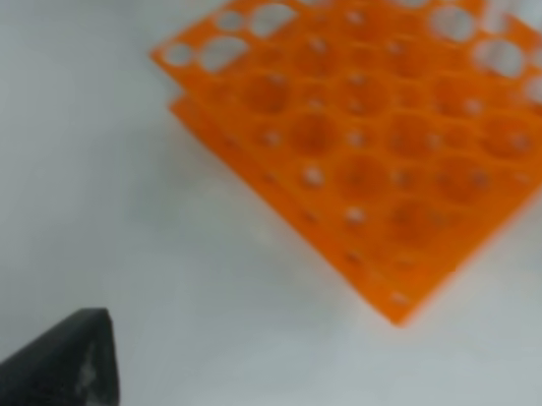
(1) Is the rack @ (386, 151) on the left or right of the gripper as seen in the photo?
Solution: Right
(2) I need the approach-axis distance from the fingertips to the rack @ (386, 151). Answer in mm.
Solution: 216 mm
